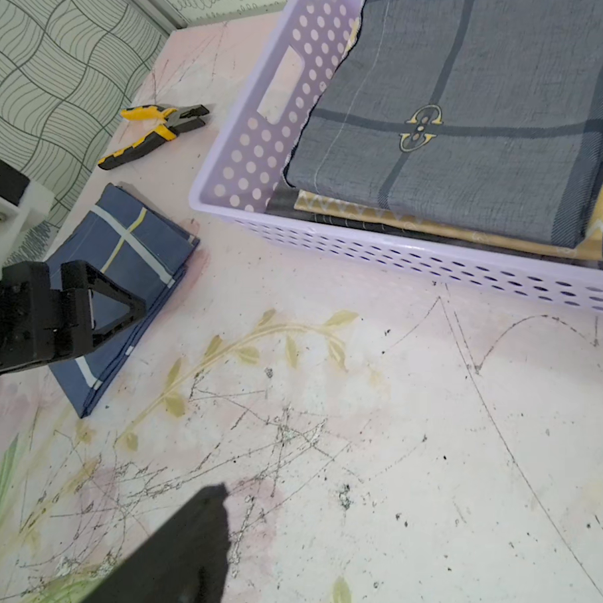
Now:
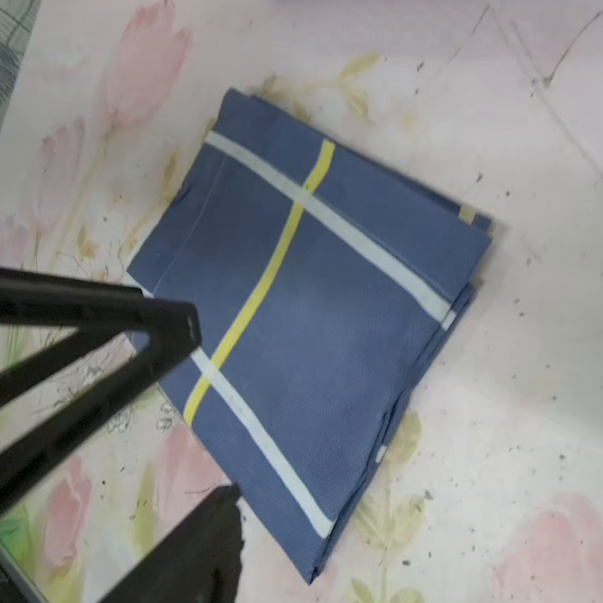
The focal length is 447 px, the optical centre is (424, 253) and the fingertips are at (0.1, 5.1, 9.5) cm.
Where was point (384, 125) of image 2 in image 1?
[356, 376]
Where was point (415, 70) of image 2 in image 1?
[383, 334]
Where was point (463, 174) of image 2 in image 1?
[413, 433]
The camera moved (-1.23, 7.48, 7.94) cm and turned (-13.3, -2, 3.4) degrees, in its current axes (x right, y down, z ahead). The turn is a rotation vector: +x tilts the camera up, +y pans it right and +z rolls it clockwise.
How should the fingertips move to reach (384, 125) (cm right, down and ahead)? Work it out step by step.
Same point in image 1: (356, 376)
Lens distortion: small, but non-square pixels can throw off triangulation
Estimated depth: about 25.2 cm
Right of the camera: about -2.2 cm
Down from the camera: about -6.7 cm
Offset = (right, down, depth) - fingertips = (-2.2, -6.7, 25.2) - (0.1, 5.1, 9.5) = (-2.3, -11.8, 15.7) cm
Between the fingers? no
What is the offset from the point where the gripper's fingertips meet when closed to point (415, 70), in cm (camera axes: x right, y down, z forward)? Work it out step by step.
Same point in image 1: (383, 334)
Lens distortion: small, but non-square pixels can throw off triangulation
Estimated depth: about 24.9 cm
Right of the camera: about -0.5 cm
Down from the camera: about -9.5 cm
Offset = (right, down, depth) - fingertips = (-0.5, -9.5, 24.9) - (0.1, 5.1, 9.5) = (-0.6, -14.6, 15.4) cm
Between the fingers? no
